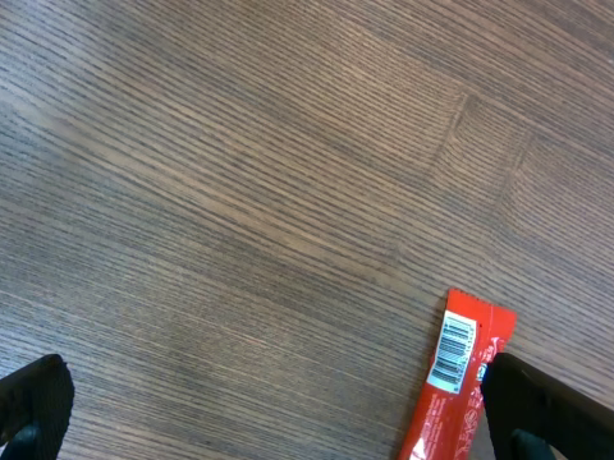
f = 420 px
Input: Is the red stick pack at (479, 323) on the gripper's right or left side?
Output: Right, judging by the image.
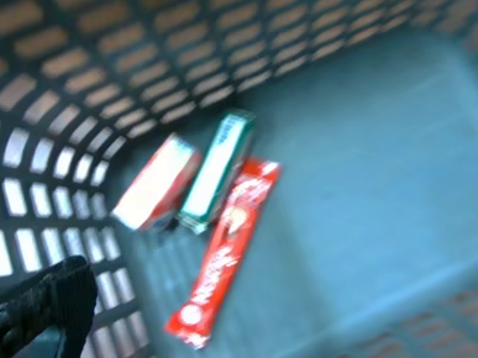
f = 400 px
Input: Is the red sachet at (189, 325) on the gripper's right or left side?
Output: Left, judging by the image.
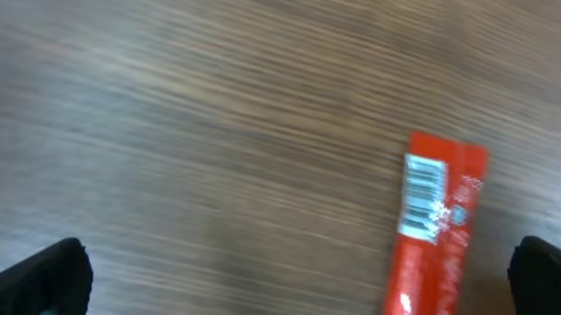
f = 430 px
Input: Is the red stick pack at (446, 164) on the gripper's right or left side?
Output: Right, judging by the image.
